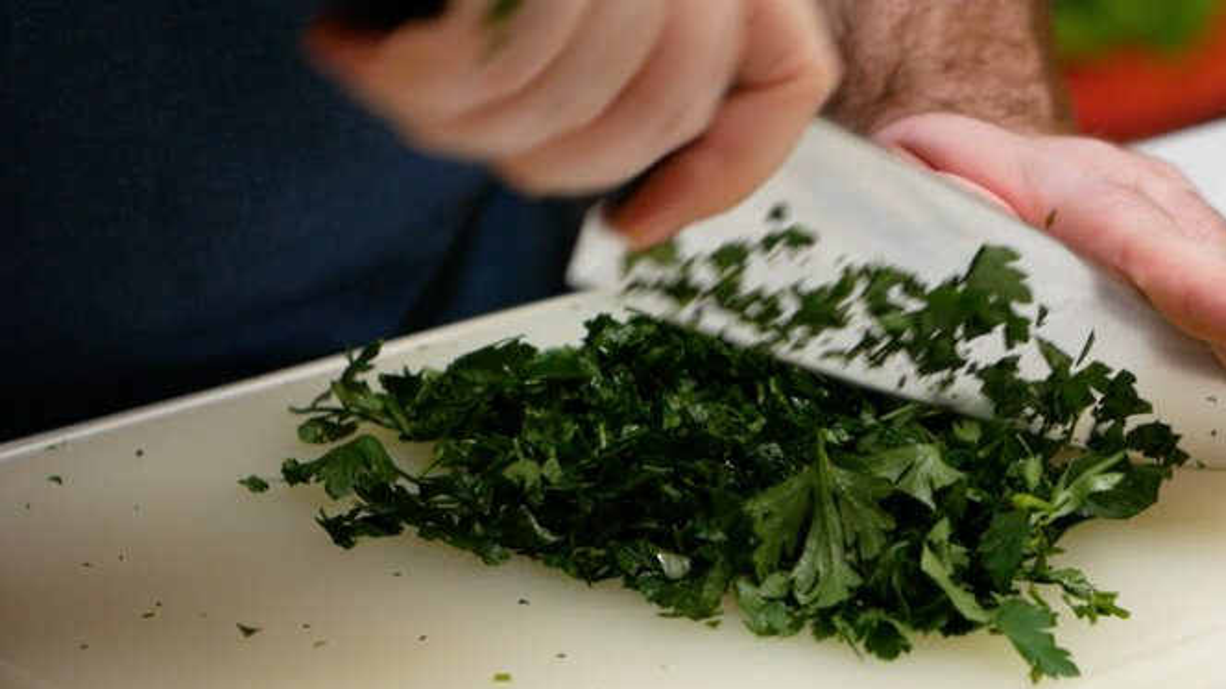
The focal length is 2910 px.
Q: Camera distance of the knife seen at (938, 248) (metres)?
A: about 0.731 m
Q: Is the green herb pile seen at (763, 462) set back farther from the camera than the point at (449, 113)? (Y/N)
A: Y
Q: The point at (988, 527) is how far from the camera (metres)?
A: about 0.710 m
Q: From where this photo was taken, how far away is the point at (1171, 652) (metres)?
A: about 0.696 m
Q: Looking at this photo, what's the depth of the point at (625, 536) (metres)?
A: about 0.727 m
